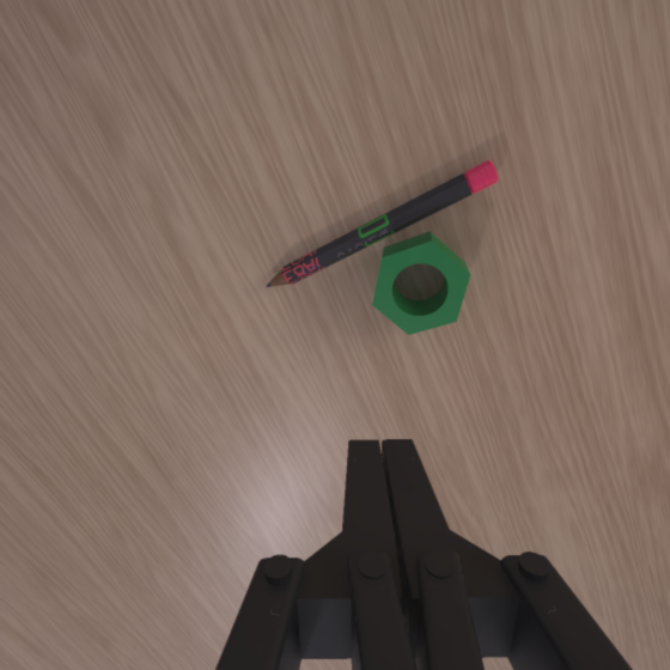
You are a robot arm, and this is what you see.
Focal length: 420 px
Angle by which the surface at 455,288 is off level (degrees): 1
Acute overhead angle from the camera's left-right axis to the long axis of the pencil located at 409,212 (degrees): 29
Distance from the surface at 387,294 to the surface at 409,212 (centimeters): 3.7
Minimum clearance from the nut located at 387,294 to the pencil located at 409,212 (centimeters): 0.4
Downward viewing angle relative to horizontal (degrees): 64
